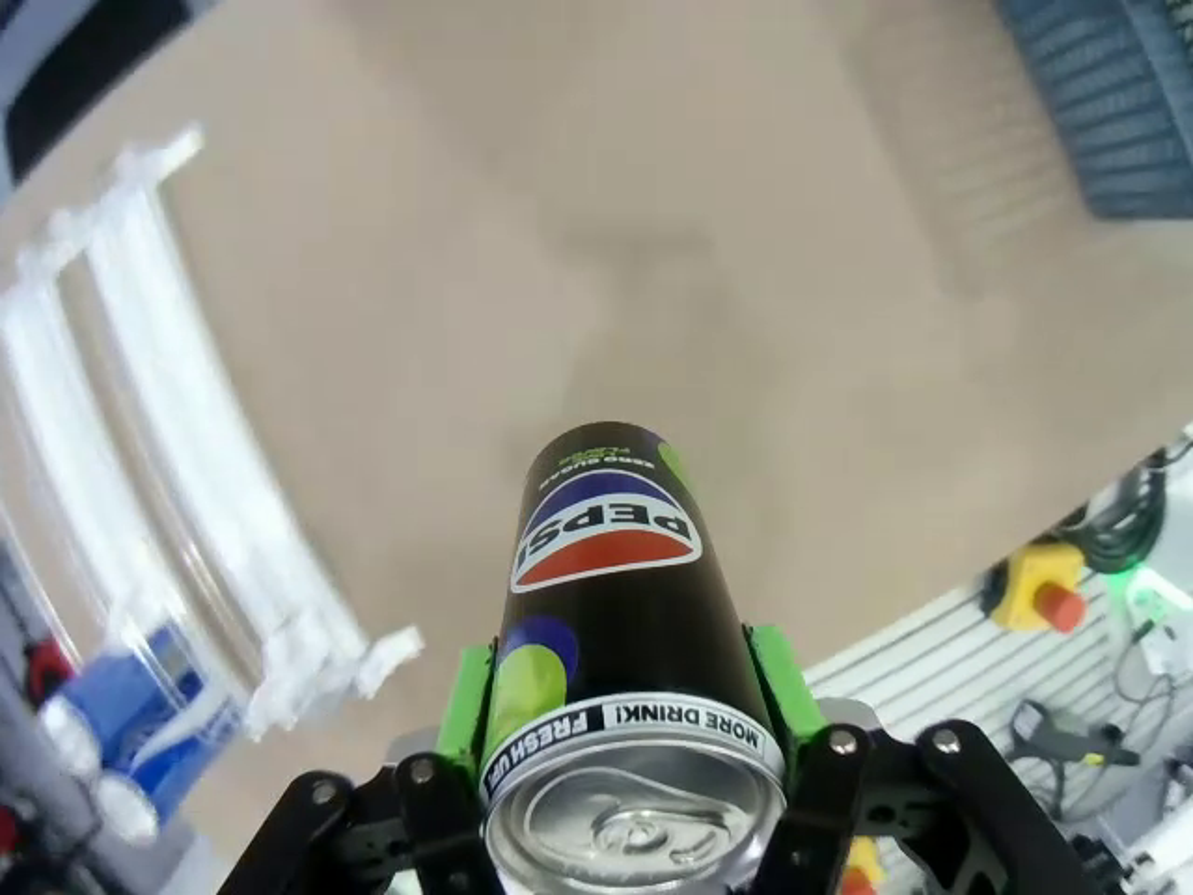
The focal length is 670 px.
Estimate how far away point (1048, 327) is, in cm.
38.6
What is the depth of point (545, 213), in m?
0.366
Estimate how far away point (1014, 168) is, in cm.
36.1
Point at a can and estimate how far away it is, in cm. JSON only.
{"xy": [630, 756], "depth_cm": 9.6}
